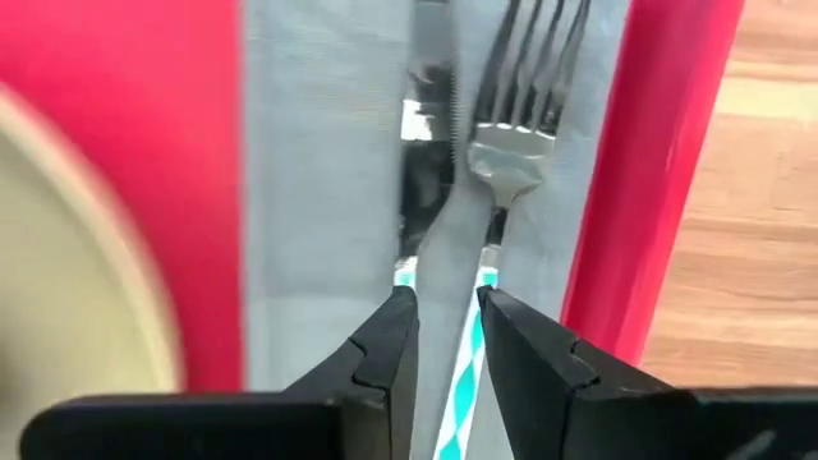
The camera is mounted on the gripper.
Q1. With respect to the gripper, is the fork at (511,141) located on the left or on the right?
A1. right

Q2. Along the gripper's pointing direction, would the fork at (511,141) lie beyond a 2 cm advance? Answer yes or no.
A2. yes

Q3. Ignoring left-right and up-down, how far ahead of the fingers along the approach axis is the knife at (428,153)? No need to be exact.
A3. about 5 cm

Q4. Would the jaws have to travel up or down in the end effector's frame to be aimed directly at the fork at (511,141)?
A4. up

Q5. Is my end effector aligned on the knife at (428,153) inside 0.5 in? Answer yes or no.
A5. no

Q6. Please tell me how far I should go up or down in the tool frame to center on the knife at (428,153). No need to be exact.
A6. up: 3 cm

